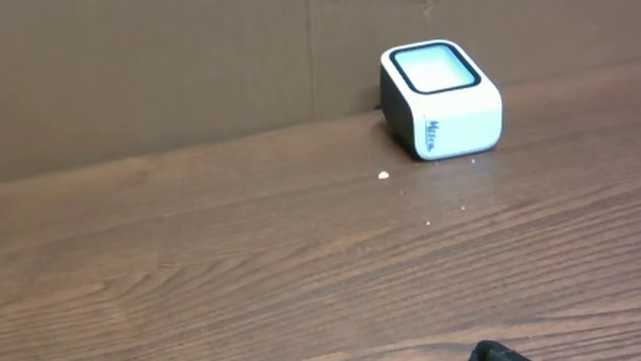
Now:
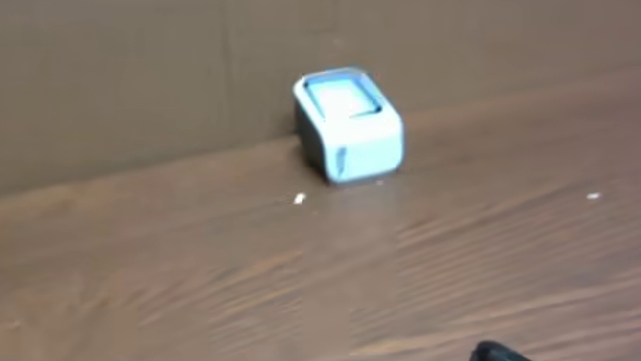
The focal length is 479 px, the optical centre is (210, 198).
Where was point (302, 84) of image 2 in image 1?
[390, 56]
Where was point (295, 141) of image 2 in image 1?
[379, 116]
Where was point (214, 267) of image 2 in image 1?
[293, 242]
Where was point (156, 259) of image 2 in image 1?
[233, 231]
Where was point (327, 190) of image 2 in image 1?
[414, 167]
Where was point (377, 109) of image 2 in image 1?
[475, 82]
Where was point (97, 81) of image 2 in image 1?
[176, 53]
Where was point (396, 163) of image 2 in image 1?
[494, 140]
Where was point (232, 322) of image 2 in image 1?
[312, 297]
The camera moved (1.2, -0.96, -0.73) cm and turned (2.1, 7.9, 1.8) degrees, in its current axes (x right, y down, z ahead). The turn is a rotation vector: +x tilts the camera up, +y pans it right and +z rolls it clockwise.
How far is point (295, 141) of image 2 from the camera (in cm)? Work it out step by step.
Same point in image 1: (379, 116)
Lens distortion: small
With the camera's turn undone = (379, 116) rotated by (-2.1, -7.9, -1.8) degrees = (305, 133)
Shift in x = 305 - 295 = 10 px
Pixels from centre = 305 - 210 = 95 px
Depth = (focal length * move right - pixels from centre * move ahead) / shift = (479 * 1.2 - 95 * (-0.73)) / 10 = (574.8 - (-69.35)) / 10 = 644.15 / 10 = 64.4 cm
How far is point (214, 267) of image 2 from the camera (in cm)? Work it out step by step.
Same point in image 1: (293, 242)
Lens distortion: small
With the camera's turn undone = (293, 242) rotated by (-2.1, -7.9, -1.8) degrees = (228, 257)
Shift in x = 228 - 214 = 14 px
Pixels from centre = 228 - 210 = 18 px
Depth = (focal length * move right - pixels from centre * move ahead) / shift = (479 * 1.2 - 18 * (-0.73)) / 14 = (574.8 - (-13.14)) / 14 = 587.94 / 14 = 42.0 cm
